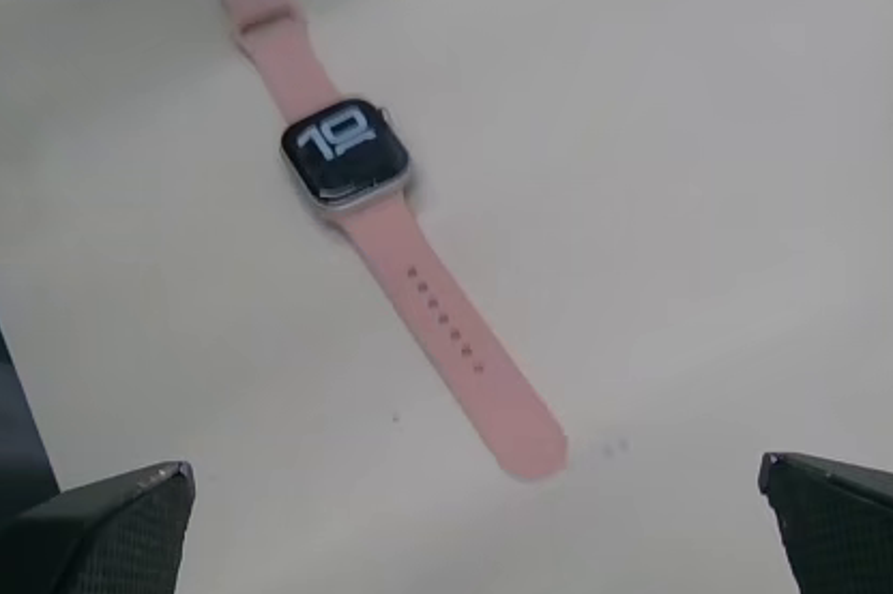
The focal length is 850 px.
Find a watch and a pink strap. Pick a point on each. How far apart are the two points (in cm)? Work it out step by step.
Watch: at (346, 159), depth ≈ 26.5 cm
Pink strap: at (475, 367), depth ≈ 24.2 cm
Difference across the image ≈ 7.7 cm
Depth difference = 26.5 − 24.2 = 2.3 cm
Straight-line distance = √(difference across the image² + depth difference²) = √(7.7² + 2.3²) = 8.0 cm
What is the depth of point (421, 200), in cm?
26.7
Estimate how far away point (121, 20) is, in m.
0.315
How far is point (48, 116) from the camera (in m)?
0.298
